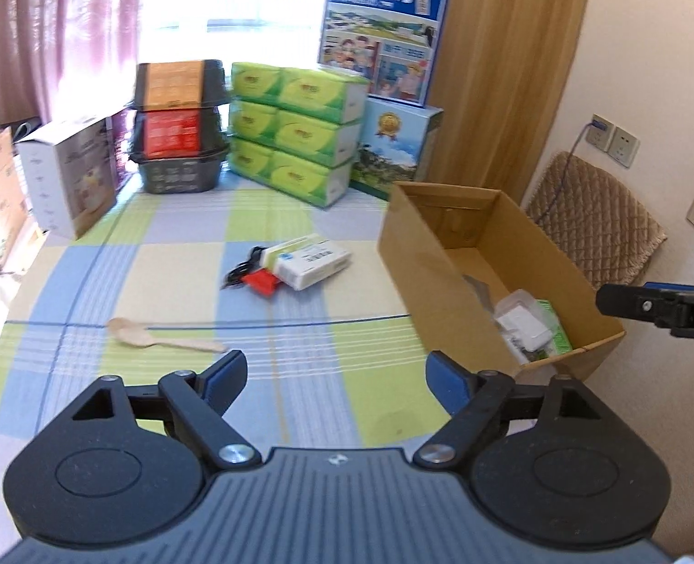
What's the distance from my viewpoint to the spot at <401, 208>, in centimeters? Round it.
47
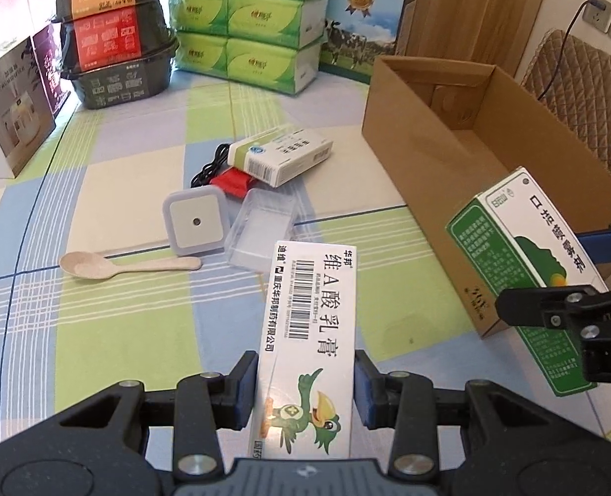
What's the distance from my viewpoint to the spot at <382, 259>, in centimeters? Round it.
38
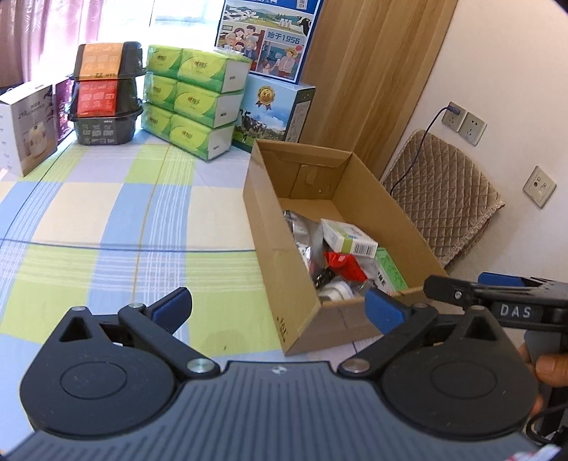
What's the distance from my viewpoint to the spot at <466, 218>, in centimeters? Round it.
61
